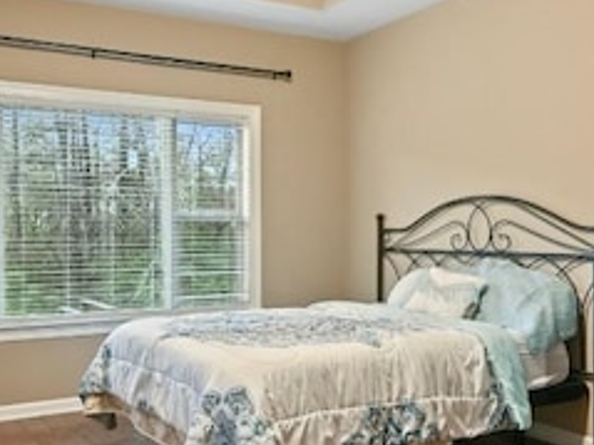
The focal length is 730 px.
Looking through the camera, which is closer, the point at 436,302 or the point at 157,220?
the point at 436,302

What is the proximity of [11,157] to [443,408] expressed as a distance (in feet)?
9.95

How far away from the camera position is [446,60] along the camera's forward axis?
485 centimetres

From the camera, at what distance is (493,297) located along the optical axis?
13.3 ft

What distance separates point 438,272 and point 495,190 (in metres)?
0.60

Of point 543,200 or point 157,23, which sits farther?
point 157,23

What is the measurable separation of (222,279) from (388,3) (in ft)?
7.34

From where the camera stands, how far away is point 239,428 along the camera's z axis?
106 inches

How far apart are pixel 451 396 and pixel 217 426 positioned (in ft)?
3.69

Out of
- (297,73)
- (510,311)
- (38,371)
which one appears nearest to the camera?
(510,311)

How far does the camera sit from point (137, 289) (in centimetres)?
501

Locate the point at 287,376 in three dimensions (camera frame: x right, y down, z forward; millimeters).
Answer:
(-38, 603, 2842)

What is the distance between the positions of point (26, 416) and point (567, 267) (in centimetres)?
336

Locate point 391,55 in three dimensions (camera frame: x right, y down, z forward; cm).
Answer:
(69, -121, 537)

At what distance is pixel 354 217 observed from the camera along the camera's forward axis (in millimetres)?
5769

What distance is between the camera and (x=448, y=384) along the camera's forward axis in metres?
3.28

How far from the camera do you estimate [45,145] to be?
4.68 meters

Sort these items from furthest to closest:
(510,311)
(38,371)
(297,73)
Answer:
(297,73) > (38,371) > (510,311)

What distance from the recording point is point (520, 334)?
12.0 feet

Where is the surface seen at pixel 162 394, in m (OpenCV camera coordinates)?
(-0.59, 0.75, 3.19)

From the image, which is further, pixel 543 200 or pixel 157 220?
pixel 157 220

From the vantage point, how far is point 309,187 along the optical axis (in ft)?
18.6

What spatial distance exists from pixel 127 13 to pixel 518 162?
2726 millimetres
